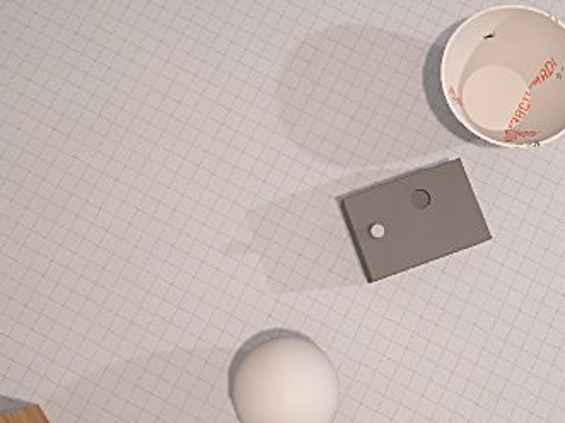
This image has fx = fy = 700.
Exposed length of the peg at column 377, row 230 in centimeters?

1.2 cm

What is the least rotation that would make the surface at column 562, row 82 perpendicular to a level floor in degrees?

25 deg

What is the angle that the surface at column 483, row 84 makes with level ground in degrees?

0 deg

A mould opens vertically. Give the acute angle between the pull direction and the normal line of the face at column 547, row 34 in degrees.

69 deg

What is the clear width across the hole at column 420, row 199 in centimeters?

1.1 cm

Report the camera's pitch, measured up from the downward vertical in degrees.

9 deg

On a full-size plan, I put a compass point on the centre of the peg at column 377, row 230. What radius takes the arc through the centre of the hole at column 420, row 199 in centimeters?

3.2 cm

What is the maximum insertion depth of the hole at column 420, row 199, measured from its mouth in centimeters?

0.5 cm

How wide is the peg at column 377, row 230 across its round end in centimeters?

0.7 cm

